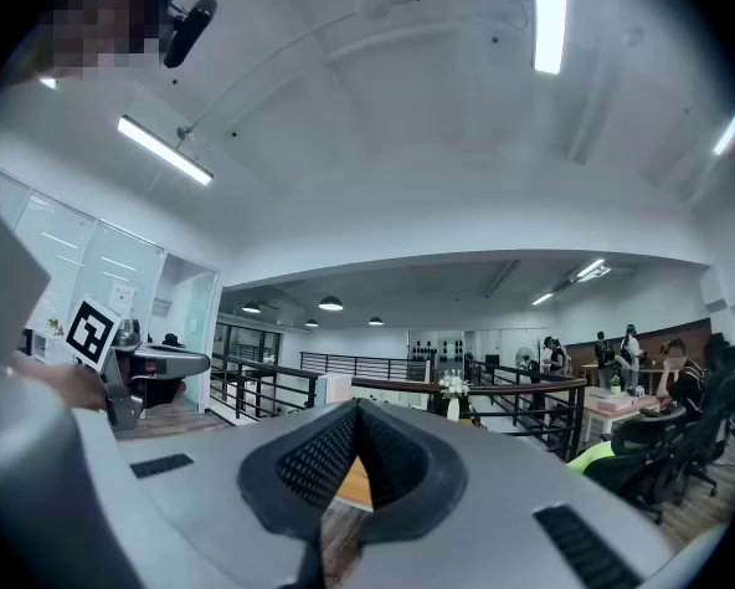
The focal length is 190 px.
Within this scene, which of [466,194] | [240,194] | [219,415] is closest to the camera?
[466,194]

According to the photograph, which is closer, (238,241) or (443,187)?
(443,187)

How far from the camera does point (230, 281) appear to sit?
2.625 meters

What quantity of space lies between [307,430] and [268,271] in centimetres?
263.1

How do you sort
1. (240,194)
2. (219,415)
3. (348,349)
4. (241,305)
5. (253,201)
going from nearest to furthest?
1. (219,415)
2. (240,194)
3. (253,201)
4. (241,305)
5. (348,349)

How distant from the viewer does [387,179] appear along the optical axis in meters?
2.077

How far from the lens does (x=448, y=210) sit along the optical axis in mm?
1705

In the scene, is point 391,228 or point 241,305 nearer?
point 391,228

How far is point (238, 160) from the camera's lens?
1840mm

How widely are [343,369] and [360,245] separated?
18.301 ft

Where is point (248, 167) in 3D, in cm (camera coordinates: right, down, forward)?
(-154.3, -170.8, 198.4)

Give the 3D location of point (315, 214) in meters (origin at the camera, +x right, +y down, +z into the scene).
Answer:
(-0.666, -1.054, 2.321)

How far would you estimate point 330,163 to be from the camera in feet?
7.310

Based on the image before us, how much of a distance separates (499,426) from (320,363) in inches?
236.92

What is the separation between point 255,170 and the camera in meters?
2.076

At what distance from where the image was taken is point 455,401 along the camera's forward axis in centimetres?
101.7

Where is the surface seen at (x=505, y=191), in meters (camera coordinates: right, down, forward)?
(1.398, -1.052, 1.549)

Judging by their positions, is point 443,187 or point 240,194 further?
point 240,194

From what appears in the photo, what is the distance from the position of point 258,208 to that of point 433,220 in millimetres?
2731

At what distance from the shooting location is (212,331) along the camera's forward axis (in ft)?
7.797

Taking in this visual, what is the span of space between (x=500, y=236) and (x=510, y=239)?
0.092 metres

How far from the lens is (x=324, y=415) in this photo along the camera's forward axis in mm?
84

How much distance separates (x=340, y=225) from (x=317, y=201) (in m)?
0.652
